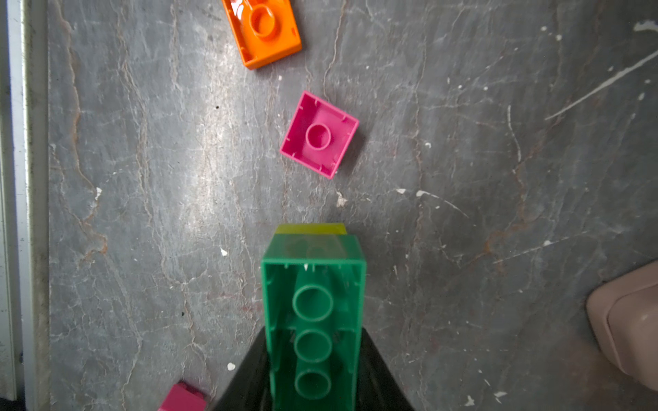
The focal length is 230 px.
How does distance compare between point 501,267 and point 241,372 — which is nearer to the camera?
point 241,372

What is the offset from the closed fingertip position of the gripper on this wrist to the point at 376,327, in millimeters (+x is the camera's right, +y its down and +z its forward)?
(45, 37, 83)

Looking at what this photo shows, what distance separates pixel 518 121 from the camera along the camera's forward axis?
13.5cm

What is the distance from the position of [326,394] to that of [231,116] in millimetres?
138

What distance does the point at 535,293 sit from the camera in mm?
165

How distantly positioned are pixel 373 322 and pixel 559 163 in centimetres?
15.4

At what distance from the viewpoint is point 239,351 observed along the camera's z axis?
0.619 ft

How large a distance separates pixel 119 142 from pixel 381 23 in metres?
0.171

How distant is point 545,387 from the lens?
0.615 feet

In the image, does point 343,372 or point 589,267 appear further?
point 589,267

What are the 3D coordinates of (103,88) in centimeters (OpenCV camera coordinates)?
(-12.9, -6.6, 13.9)

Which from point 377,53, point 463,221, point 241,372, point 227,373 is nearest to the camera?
point 241,372

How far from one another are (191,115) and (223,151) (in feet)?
0.087

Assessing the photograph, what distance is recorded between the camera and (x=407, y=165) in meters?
0.144

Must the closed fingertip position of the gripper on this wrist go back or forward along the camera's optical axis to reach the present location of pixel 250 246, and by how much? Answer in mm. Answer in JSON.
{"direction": "forward", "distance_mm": 68}

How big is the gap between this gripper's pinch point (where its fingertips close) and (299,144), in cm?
9.0

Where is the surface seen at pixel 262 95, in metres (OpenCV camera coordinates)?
(-0.032, -0.061, 0.136)

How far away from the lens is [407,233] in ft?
0.513

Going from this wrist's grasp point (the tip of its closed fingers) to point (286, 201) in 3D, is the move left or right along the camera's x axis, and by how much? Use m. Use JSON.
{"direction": "left", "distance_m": 0.021}

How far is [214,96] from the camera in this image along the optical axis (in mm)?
137

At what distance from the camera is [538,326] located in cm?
17.2

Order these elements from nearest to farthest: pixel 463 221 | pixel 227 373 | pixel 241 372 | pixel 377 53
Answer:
pixel 241 372 → pixel 377 53 → pixel 463 221 → pixel 227 373

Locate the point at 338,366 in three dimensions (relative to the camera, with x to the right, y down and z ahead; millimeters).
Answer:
(8, 51, 79)

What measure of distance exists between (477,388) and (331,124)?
0.230 m

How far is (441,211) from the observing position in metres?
0.151

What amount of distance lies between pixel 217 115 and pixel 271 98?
3.4cm
